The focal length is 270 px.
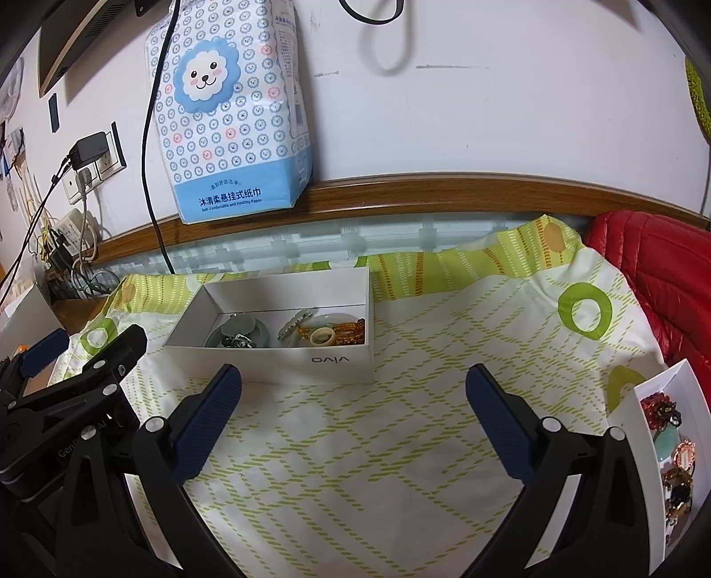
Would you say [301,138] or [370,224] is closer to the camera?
[301,138]

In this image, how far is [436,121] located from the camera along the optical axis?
9.89 inches

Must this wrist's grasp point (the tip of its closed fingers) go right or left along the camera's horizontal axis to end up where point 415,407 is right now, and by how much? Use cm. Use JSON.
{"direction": "right", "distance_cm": 4.4}

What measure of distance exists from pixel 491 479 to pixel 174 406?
0.262m

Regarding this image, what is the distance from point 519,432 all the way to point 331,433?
142 mm

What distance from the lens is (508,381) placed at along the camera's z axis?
178 millimetres

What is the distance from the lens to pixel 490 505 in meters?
0.112

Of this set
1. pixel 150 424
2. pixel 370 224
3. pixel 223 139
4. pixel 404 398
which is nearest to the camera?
pixel 150 424

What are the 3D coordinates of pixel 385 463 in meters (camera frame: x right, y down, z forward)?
(0.021, 0.111, 0.150)

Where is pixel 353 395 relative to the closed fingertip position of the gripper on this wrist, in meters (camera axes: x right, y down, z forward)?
(0.000, 0.041, 0.065)

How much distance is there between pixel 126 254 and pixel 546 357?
1.966ft

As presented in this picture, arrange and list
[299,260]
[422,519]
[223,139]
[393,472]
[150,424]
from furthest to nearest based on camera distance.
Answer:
[299,260]
[223,139]
[393,472]
[422,519]
[150,424]

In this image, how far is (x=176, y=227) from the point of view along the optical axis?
0.317 meters

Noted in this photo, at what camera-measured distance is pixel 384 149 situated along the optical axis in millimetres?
279

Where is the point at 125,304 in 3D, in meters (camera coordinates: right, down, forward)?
(-0.358, 0.020, 0.320)

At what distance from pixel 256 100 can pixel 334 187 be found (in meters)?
0.125

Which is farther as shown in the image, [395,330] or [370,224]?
[370,224]

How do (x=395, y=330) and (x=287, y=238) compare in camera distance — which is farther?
(x=287, y=238)

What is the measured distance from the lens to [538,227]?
24.7cm

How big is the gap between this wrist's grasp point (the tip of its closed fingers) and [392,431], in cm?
7.5

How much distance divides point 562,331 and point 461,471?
0.530 ft

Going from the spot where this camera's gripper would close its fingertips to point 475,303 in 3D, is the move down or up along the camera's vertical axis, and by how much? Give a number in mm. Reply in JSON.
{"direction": "up", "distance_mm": 25}

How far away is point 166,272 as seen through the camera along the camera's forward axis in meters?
0.400

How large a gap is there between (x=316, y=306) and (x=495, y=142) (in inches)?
10.94

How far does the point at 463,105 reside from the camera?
0.768 feet

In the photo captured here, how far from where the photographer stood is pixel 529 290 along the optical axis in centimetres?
24.8

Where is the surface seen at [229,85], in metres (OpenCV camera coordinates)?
(-0.109, -0.182, 0.172)
